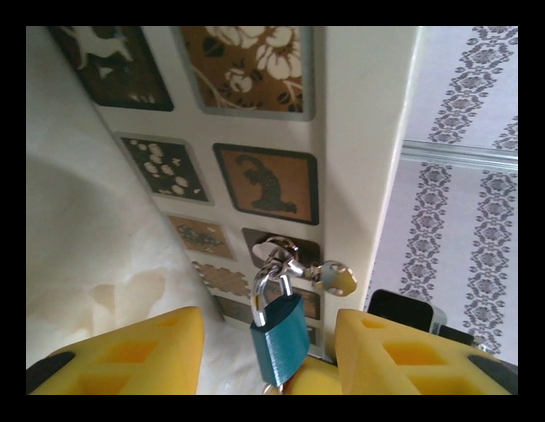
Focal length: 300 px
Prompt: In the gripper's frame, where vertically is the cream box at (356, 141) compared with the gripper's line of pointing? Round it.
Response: up by 6 centimetres

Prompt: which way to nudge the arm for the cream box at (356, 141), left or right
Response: right

